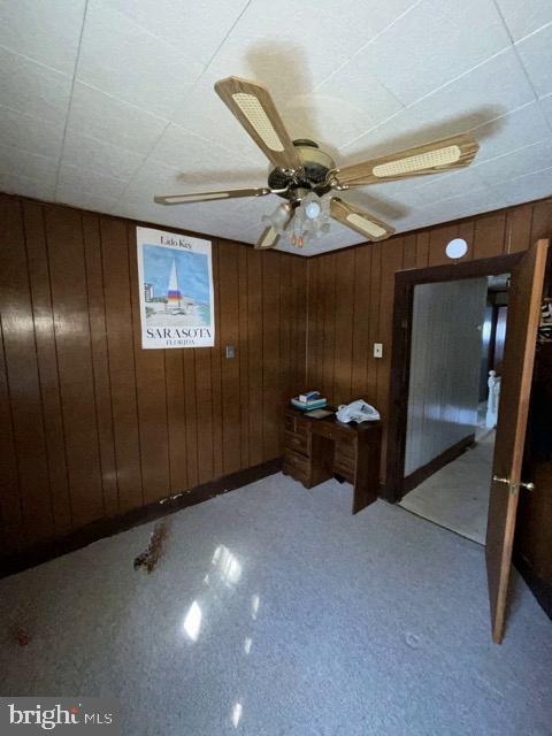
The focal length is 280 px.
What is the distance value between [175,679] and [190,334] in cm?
199

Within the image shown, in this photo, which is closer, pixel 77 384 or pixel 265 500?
pixel 77 384

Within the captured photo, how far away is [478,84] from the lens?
912 mm

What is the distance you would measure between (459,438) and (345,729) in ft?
10.2

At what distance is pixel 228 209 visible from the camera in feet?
6.06

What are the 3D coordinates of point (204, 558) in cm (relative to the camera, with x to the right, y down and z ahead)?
(-48, 126, 188)

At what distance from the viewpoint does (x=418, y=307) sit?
251 cm

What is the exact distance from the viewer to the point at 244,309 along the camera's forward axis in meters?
2.65

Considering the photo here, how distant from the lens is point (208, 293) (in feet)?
7.89

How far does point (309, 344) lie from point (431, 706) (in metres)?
2.60

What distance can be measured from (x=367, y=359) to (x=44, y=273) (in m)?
2.50

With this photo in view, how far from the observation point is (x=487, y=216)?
191 cm

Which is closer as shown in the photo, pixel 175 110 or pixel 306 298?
pixel 175 110

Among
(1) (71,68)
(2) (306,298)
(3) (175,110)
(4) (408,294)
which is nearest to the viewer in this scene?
(1) (71,68)

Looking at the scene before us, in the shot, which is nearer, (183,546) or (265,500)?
(183,546)

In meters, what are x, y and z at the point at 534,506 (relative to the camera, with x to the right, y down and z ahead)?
(1.57, 0.84, 1.73)

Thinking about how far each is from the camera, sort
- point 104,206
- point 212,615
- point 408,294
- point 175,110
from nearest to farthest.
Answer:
1. point 175,110
2. point 212,615
3. point 104,206
4. point 408,294

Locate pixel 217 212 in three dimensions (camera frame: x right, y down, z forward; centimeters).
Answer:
(-39, -104, 189)

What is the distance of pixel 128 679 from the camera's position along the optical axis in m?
1.22

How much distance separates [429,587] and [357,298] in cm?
219

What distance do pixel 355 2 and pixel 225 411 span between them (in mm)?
2419

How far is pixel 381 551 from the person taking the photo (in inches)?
76.9

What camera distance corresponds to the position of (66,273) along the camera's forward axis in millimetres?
1809
